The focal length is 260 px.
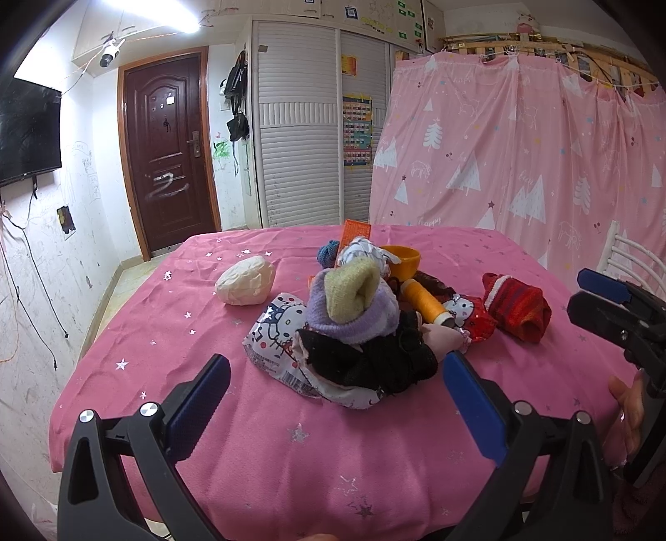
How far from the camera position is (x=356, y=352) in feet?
0.419

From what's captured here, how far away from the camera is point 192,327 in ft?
0.671

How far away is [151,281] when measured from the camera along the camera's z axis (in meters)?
0.274

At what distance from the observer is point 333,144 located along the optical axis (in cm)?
194.3

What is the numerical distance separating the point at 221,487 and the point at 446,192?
1470 millimetres

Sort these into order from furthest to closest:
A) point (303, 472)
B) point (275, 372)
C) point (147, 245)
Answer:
point (147, 245), point (275, 372), point (303, 472)

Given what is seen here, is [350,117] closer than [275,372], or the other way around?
[275,372]

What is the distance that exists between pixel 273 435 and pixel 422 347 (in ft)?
0.325

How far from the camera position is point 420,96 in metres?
1.204

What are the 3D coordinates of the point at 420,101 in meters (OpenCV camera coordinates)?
(0.527, -1.125, 1.219)

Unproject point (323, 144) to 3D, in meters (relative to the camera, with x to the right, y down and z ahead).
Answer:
(-0.097, -1.157, 1.905)

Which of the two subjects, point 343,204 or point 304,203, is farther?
point 343,204

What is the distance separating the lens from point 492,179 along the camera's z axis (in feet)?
3.318

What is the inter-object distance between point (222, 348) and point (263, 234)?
0.243 m

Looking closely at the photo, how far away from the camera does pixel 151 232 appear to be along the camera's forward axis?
2.041 metres

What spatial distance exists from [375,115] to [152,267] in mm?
2549

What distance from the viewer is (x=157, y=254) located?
2.161 m

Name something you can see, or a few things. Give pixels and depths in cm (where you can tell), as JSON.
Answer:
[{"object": "pink tree-print curtain", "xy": [520, 145], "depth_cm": 83.2}, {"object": "orange thread spool", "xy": [425, 301]}, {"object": "red Hello Kitty wrapper", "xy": [470, 318], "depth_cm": 17.0}, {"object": "rolled red sock", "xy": [520, 307], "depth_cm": 16.7}, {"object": "pink star tablecloth", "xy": [291, 458], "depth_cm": 11.3}, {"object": "door", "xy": [167, 145], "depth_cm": 176.1}]
